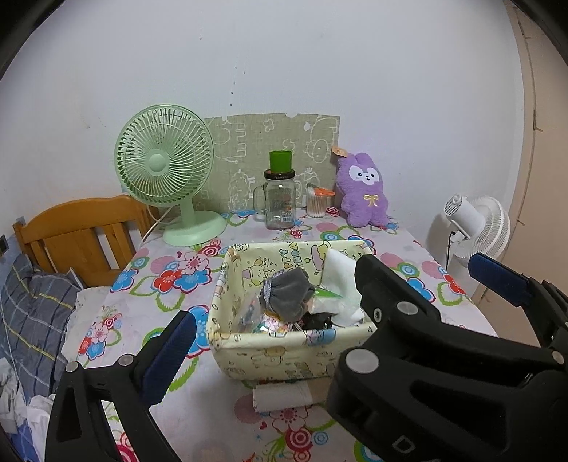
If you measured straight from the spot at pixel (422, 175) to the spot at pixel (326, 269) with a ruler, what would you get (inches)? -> 24.8 inches
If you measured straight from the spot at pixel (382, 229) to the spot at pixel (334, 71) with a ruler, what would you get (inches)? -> 18.4 inches
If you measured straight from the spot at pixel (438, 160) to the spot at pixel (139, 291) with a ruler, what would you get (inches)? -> 38.1 inches
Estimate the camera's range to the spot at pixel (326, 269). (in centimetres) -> 30.1 centimetres
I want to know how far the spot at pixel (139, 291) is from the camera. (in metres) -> 0.350 metres
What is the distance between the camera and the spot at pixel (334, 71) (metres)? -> 0.505 metres
